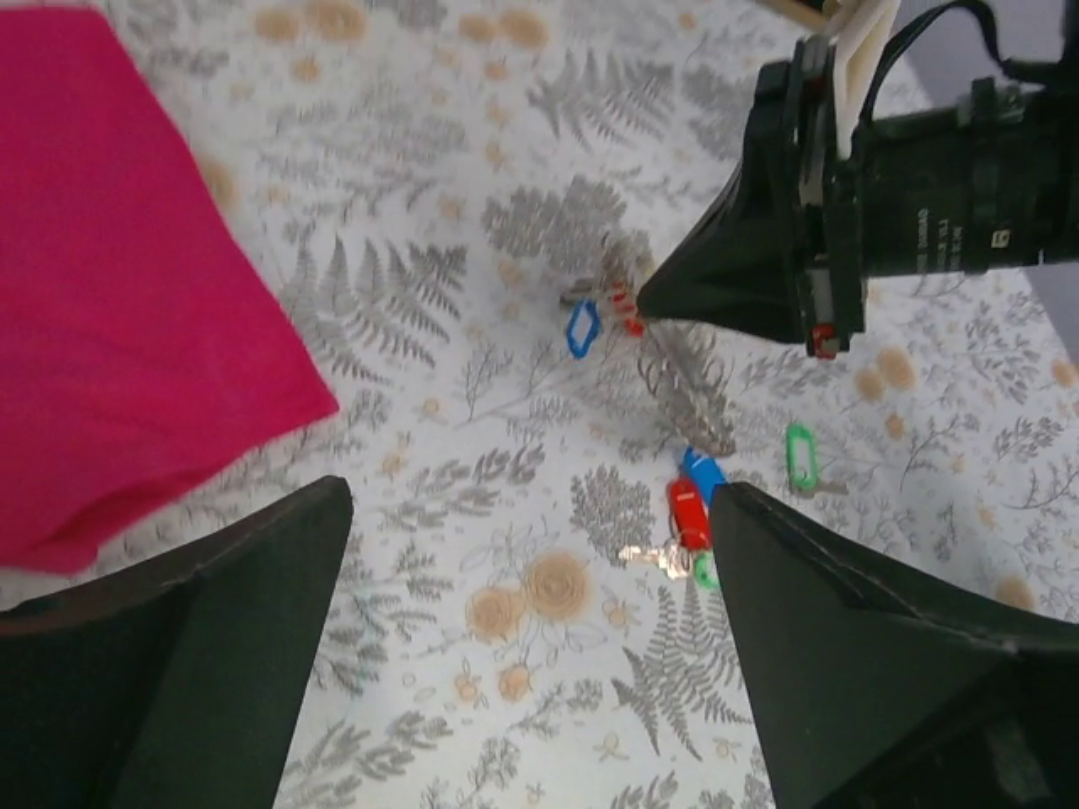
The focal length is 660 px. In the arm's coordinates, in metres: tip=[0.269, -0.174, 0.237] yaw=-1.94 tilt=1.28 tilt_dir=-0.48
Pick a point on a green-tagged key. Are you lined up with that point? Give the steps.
Green-tagged key: pixel (803, 476)
Where the gripper would land, going straight down: (380, 599)
Offset right in the picture ≈ 0.287 m
Offset up in the picture ≈ 0.095 m
Picture right, in the arm's axes = (cos(yaw), sin(yaw)) = (cos(-1.94), sin(-1.94)) = (-0.361, -0.933)
Picture up, in the arm's axes = (-sin(yaw), cos(yaw)) = (0.933, -0.361)
Move = offset right × picture right + offset up × picture up = 0.287 × (-0.361, -0.933) + 0.095 × (0.933, -0.361) = (-0.015, -0.302) m
Goal = tip + move = (0.269, -0.174) + (-0.015, -0.302) = (0.254, -0.476) m
Length of the move = √((-0.015)² + (-0.302)²) = 0.302 m
Lined up (within 0.02 m)? 0.302 ≥ 0.02, so no
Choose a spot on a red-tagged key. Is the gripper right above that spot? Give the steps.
Red-tagged key: pixel (687, 506)
Where the gripper would land, going straight down: (380, 599)
Offset right in the picture ≈ 0.188 m
Offset up in the picture ≈ 0.064 m
Picture right, in the arm's axes = (cos(yaw), sin(yaw)) = (cos(-1.94), sin(-1.94)) = (-0.361, -0.933)
Picture up, in the arm's axes = (-sin(yaw), cos(yaw)) = (0.933, -0.361)
Move = offset right × picture right + offset up × picture up = 0.188 × (-0.361, -0.933) + 0.064 × (0.933, -0.361) = (-0.008, -0.199) m
Goal = tip + move = (0.269, -0.174) + (-0.008, -0.199) = (0.261, -0.373) m
Length of the move = √((-0.008)² + (-0.199)²) = 0.199 m
Lined up (within 0.02 m)? 0.199 ≥ 0.02, so no
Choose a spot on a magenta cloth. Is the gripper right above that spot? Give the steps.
Magenta cloth: pixel (155, 363)
Where the gripper would land, going straight down: (380, 599)
Offset right in the picture ≈ -0.121 m
Offset up in the picture ≈ 0.103 m
Picture right, in the arm's axes = (cos(yaw), sin(yaw)) = (cos(-1.94), sin(-1.94)) = (-0.361, -0.933)
Picture up, in the arm's axes = (-sin(yaw), cos(yaw)) = (0.933, -0.361)
Move = offset right × picture right + offset up × picture up = -0.121 × (-0.361, -0.933) + 0.103 × (0.933, -0.361) = (0.140, 0.076) m
Goal = tip + move = (0.269, -0.174) + (0.140, 0.076) = (0.409, -0.098) m
Length of the move = √(0.140² + 0.076²) = 0.159 m
Lined up (within 0.02 m)? 0.159 ≥ 0.02, so no
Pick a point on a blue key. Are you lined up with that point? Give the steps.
Blue key: pixel (702, 471)
Where the gripper would land, going straight down: (380, 599)
Offset right in the picture ≈ 0.200 m
Offset up in the picture ≈ 0.088 m
Picture right, in the arm's axes = (cos(yaw), sin(yaw)) = (cos(-1.94), sin(-1.94)) = (-0.361, -0.933)
Picture up, in the arm's axes = (-sin(yaw), cos(yaw)) = (0.933, -0.361)
Move = offset right × picture right + offset up × picture up = 0.200 × (-0.361, -0.933) + 0.088 × (0.933, -0.361) = (0.010, -0.218) m
Goal = tip + move = (0.269, -0.174) + (0.010, -0.218) = (0.279, -0.392) m
Length of the move = √(0.010² + (-0.218)²) = 0.218 m
Lined up (within 0.02 m)? 0.218 ≥ 0.02, so no
